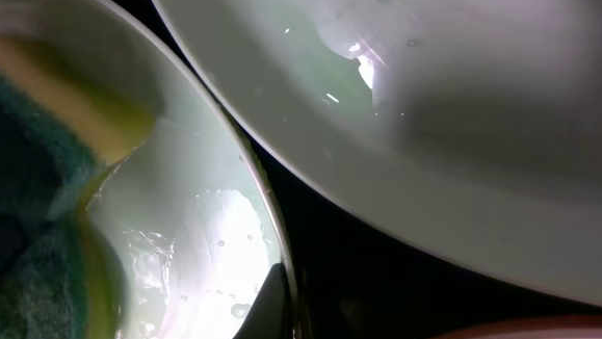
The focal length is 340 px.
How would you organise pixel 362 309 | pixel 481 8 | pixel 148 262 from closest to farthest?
pixel 481 8 < pixel 362 309 < pixel 148 262

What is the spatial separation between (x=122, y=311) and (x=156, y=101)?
8.2cm

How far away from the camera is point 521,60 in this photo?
7.0 centimetres

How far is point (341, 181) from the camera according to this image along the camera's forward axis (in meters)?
0.082

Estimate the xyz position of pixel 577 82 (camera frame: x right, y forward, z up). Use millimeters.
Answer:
(55, 69, 17)

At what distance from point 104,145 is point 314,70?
0.250 feet

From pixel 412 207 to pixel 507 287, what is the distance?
3.1 cm

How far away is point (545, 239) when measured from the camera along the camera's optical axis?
0.243 feet

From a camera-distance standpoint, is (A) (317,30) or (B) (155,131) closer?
(A) (317,30)

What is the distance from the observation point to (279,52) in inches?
3.32

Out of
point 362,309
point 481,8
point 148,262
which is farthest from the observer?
point 148,262

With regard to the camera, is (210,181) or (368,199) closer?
(368,199)

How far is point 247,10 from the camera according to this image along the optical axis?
3.30 inches

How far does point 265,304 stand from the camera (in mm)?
73

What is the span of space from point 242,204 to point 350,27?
0.058 metres

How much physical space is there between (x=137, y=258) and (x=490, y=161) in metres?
0.116

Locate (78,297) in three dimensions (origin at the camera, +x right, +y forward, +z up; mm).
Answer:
(-81, 119, -47)

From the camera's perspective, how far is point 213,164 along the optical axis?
10.2 cm

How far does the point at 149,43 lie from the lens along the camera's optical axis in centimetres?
9.4

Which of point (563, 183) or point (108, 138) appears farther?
point (108, 138)

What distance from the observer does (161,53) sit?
3.70 inches

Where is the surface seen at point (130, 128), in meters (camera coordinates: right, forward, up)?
(-0.056, 0.107, 0.013)
